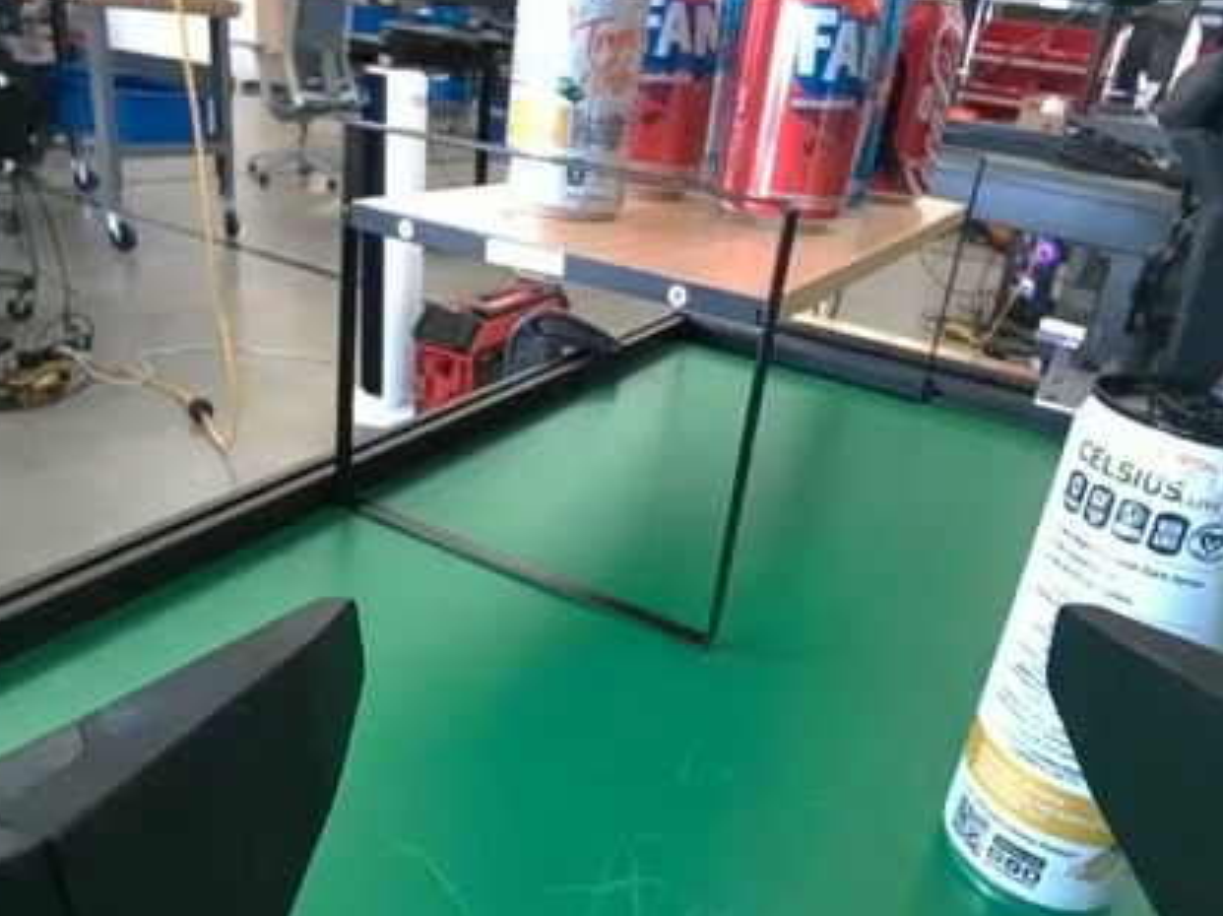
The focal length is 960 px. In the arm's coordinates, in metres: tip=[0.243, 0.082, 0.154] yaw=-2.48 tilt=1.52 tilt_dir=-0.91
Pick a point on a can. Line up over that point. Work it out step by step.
Can: pixel (1115, 571)
Spot straight below the gripper: below the picture
Error right in the picture ≈ 0.119 m
Error up in the picture ≈ 0.120 m
Picture right, in the arm's axes = (cos(yaw), sin(yaw)) = (cos(-2.48), sin(-2.48)) = (-0.789, -0.614)
Picture up, in the arm's axes = (-sin(yaw), cos(yaw)) = (0.614, -0.789)
Move = error right × picture right + error up × picture up = 0.119 × (-0.789, -0.614) + 0.120 × (0.614, -0.789) = (-0.020, -0.168) m
New position = tip + move = (0.243, 0.082) + (-0.020, -0.168) = (0.223, -0.086) m
Distance to move = √((-0.020)² + (-0.168)²) = 0.169 m
Lined up before moving (within 0.02 m)? 0.169 ≥ 0.02, so no
